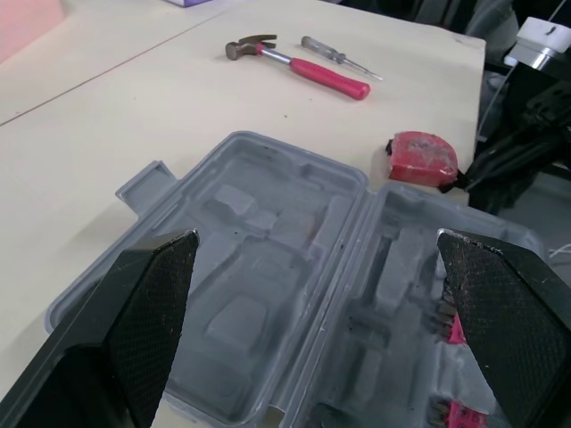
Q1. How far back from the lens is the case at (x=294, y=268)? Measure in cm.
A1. Maybe 22.4 cm.

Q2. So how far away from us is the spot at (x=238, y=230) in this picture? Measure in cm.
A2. The spot at (x=238, y=230) sits about 23.7 cm away.

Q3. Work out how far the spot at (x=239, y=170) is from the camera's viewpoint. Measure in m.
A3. I'd say 0.282 m.

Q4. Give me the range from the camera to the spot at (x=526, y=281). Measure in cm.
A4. Roughly 6.6 cm from the viewpoint.

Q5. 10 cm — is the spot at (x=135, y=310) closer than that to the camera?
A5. Yes

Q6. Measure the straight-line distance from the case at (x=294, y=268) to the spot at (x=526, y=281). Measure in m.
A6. Around 0.164 m, point to point.

